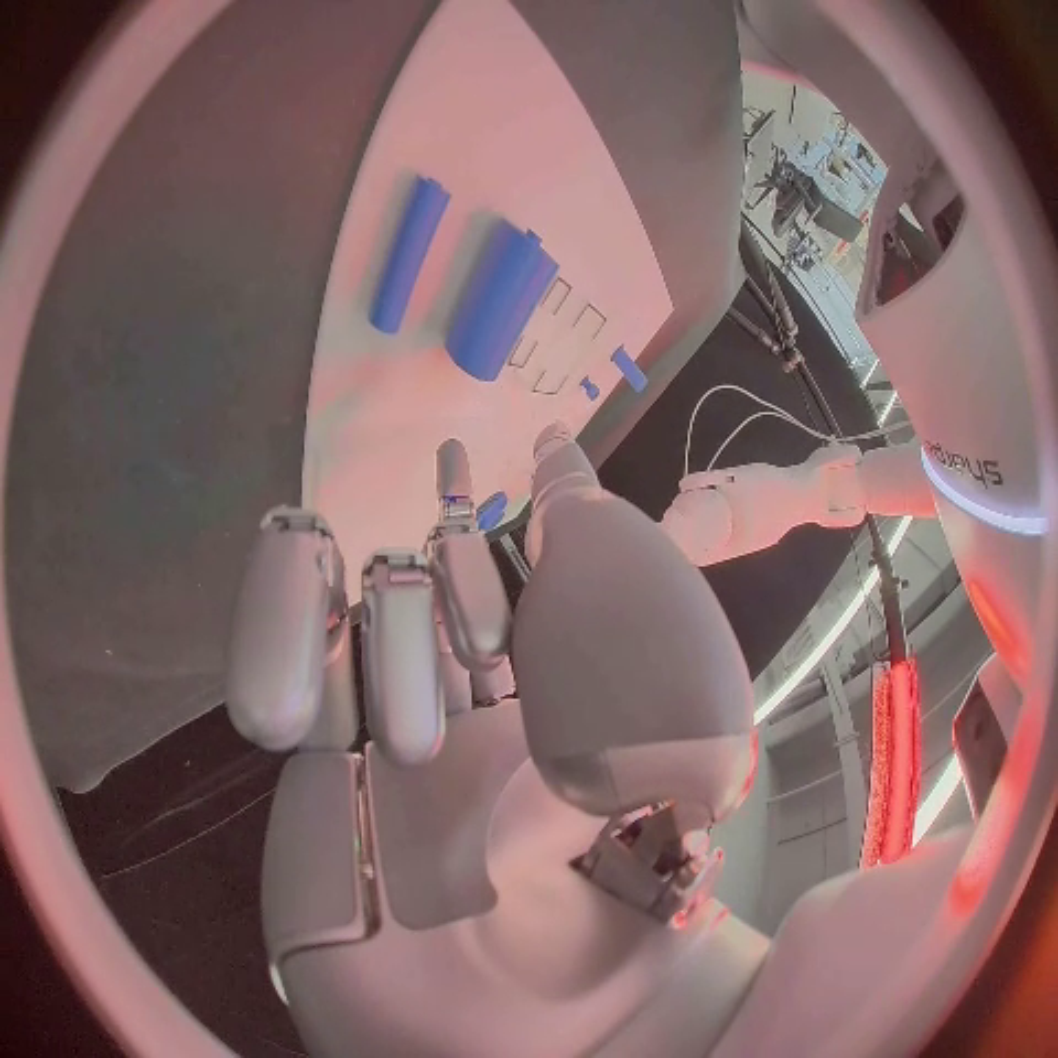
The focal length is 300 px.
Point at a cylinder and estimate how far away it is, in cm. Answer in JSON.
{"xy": [494, 300], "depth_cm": 12.2}
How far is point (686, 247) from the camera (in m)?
0.225
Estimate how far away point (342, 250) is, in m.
0.079
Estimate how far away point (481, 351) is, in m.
0.137
